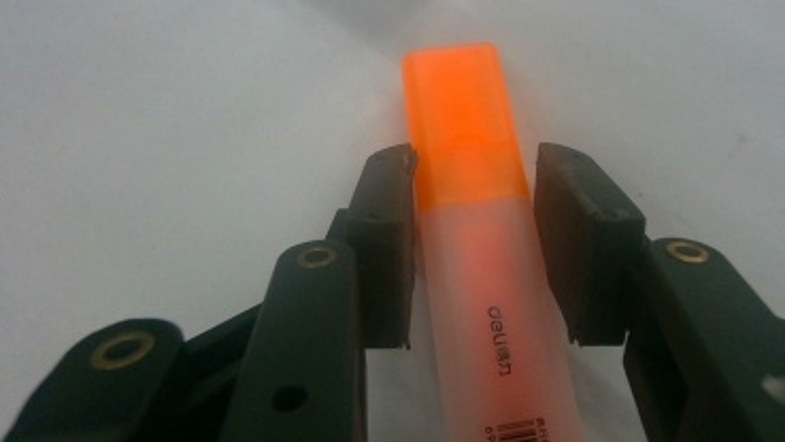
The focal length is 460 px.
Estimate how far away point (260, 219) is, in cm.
11.0
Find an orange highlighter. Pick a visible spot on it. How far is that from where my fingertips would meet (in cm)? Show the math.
Where the fingertips would meet: at (478, 213), depth ~ 11.2 cm
Orange highlighter: at (471, 188), depth ~ 9.7 cm
Ahead = object depth - fingertip depth = 9.7 - 11.2 = -1.5 cm
Right of the fingertips ~ -0.3 cm
Down from the fingertips ~ -0.6 cm
Total distance = sqrt(ahead**2 + right**2 + down**2) = sqrt((-1.5)**2 + (-0.3)**2 + (-0.6)**2) = 1.6 cm
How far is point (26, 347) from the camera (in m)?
0.10
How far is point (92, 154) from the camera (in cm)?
11.7
